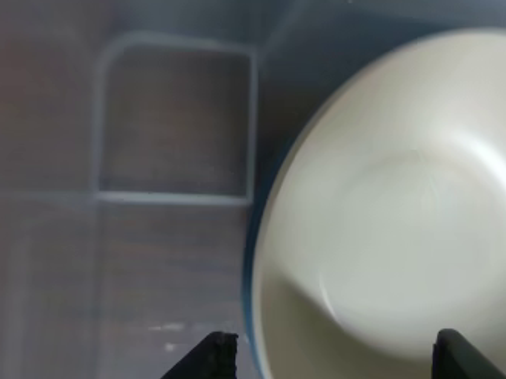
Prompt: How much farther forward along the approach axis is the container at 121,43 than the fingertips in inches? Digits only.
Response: 6.3

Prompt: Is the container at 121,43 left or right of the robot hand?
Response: left

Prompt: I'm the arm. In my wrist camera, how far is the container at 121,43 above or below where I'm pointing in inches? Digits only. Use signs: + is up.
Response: 1.1

